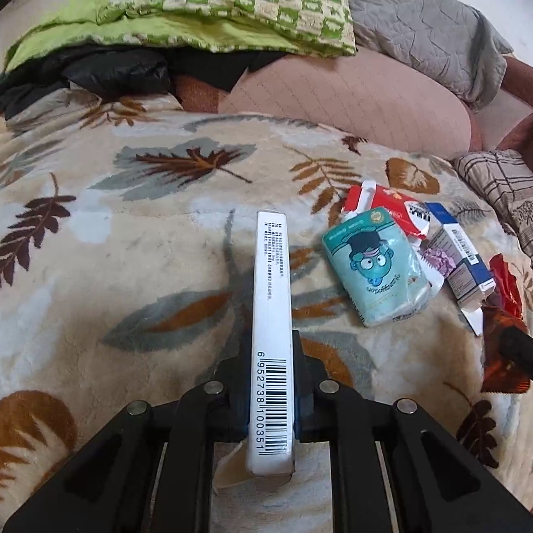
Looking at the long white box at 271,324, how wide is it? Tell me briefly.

The long white box at 271,324 is roughly 1.3 centimeters across.

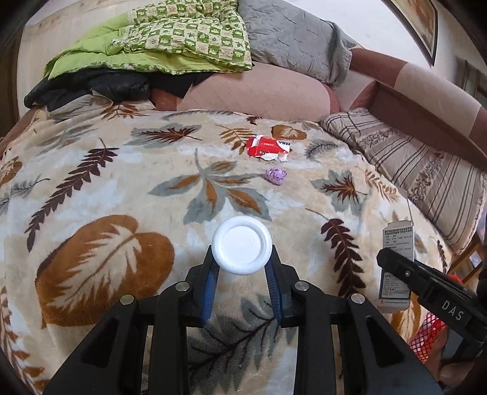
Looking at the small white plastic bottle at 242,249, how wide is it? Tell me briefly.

The small white plastic bottle at 242,249 is roughly 3.2 centimeters across.

